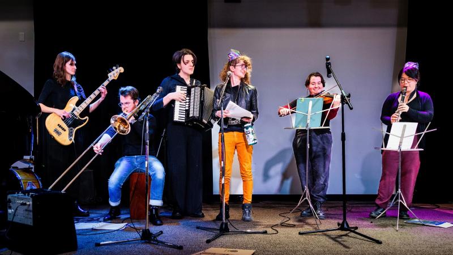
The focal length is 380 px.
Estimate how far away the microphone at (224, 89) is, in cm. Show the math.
Opposite edges: (229, 71), (219, 106)
True size across the line of sight ≈ 34.6 cm
Size in pixels = √((229 - 219)² + (106 - 71)²) = 36 px
Depth = focal length × true size / size in pixels = 380 × 34.6 / 36 = 365.2 cm
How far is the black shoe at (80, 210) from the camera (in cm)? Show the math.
Opposite edges: (73, 212), (89, 212)
True size across the line of sight ≈ 19.6 cm
Size in pixels = 89 - 73 = 16 px
Depth = focal length × true size / size in pixels = 380 × 19.6 / 16 = 465.5 cm
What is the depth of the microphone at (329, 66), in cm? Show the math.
Opposite edges: (327, 55), (329, 77)
True size across the line of sight ≈ 20.8 cm
Size in pixels = √((329 - 327)² + (77 - 55)²) = 22 px
Depth = focal length × true size / size in pixels = 380 × 20.8 / 22 = 359.3 cm
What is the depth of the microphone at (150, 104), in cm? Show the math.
Opposite edges: (160, 86), (138, 120)
True size across the line of sight ≈ 36.7 cm
Size in pixels = √((160 - 138)² + (120 - 86)²) = 40 px
Depth = focal length × true size / size in pixels = 380 × 36.7 / 40 = 348.7 cm
